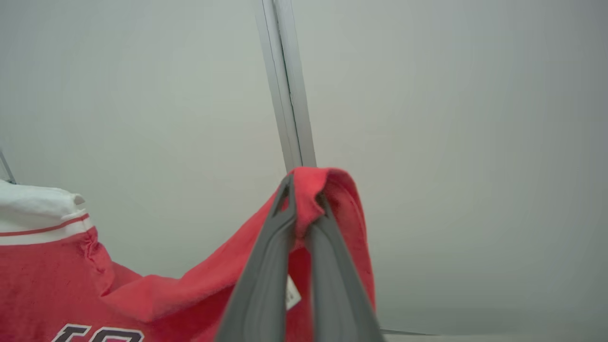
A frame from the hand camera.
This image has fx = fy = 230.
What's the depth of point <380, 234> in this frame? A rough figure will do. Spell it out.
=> fifty-one centimetres
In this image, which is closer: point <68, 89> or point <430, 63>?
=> point <430, 63>
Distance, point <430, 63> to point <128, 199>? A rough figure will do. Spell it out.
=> seventy-nine centimetres
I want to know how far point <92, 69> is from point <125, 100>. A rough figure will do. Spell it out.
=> eleven centimetres
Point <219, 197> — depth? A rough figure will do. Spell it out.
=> fifty-seven centimetres
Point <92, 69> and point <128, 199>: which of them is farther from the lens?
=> point <128, 199>
